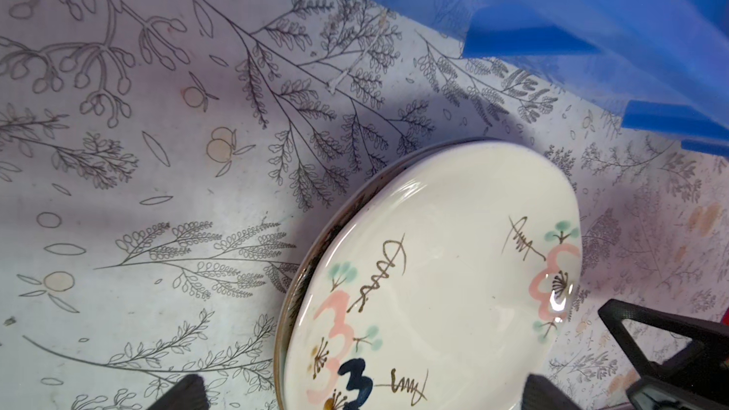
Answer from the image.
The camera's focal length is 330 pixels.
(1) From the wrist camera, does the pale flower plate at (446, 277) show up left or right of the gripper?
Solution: Right
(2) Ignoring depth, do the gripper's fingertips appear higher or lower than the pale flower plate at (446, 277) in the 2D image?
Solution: Lower
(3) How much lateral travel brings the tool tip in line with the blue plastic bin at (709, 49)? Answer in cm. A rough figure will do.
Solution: Right: 9 centimetres
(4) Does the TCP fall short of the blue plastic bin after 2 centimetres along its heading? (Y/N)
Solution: Y
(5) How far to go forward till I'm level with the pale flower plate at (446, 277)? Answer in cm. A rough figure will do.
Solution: 9 centimetres
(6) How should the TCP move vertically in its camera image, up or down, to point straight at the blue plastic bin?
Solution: Up
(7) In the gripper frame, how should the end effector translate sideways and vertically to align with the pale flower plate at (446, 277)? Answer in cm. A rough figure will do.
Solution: Right: 5 centimetres / down: 3 centimetres
